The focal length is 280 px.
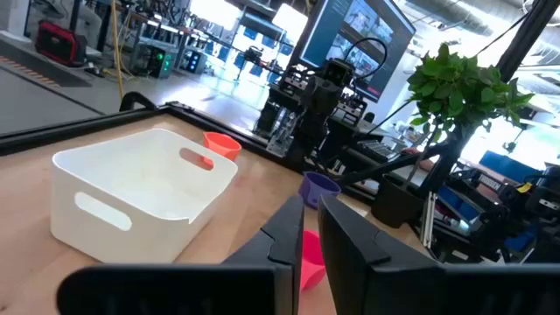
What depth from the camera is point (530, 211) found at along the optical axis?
670 mm

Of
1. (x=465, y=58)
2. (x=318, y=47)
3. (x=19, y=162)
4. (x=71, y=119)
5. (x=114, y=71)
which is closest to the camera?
(x=19, y=162)

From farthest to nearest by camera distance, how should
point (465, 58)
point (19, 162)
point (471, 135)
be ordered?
point (471, 135) → point (465, 58) → point (19, 162)

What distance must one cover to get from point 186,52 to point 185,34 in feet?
1.299

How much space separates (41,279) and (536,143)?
4382 mm

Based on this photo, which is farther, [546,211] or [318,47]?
[318,47]

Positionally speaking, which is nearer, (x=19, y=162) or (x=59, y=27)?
(x=19, y=162)

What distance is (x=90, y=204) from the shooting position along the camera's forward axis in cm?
27.3

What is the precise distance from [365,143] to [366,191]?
13.26 inches

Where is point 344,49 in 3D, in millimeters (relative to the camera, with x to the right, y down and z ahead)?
(274, -487, 1247)

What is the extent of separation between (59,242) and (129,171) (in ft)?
0.428

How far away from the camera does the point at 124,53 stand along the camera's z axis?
15.259ft

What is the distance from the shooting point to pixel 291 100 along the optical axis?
1.179 meters

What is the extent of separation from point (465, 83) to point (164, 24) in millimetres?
5165

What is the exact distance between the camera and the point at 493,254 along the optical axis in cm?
78.2

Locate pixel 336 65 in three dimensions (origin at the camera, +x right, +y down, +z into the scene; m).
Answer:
(0.117, -0.204, 0.611)

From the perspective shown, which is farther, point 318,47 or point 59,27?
point 59,27

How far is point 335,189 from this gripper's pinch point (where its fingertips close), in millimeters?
527

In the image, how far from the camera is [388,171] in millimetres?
755

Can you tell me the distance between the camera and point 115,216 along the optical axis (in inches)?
10.81

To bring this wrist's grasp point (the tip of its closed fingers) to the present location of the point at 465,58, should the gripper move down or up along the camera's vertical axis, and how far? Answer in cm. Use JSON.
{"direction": "up", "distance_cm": 21.4}

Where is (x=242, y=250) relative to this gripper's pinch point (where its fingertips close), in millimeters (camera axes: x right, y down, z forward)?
(-19, 1, -46)

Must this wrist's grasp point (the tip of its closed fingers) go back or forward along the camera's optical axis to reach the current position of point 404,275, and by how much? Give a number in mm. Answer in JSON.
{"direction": "back", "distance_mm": 64}

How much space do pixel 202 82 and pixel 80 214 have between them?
18.064 feet

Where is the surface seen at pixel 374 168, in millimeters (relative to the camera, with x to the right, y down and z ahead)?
(249, 23, 761)

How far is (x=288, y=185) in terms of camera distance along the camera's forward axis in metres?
0.665

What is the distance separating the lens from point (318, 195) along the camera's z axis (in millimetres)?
572
